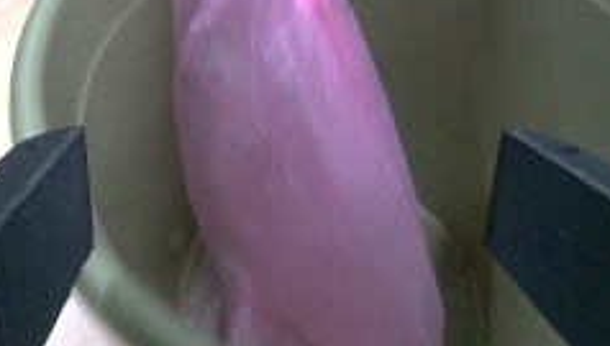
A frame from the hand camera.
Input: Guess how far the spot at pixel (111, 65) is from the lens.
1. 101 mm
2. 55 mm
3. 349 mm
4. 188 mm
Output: 4. 188 mm
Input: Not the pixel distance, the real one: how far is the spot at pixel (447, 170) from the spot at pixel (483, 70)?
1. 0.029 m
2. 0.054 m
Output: 2. 0.054 m
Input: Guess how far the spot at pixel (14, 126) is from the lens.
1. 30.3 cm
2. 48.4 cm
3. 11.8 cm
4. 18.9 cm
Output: 3. 11.8 cm
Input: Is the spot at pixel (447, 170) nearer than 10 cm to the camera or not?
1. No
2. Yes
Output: 1. No
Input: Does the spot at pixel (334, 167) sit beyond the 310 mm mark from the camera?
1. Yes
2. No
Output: 2. No
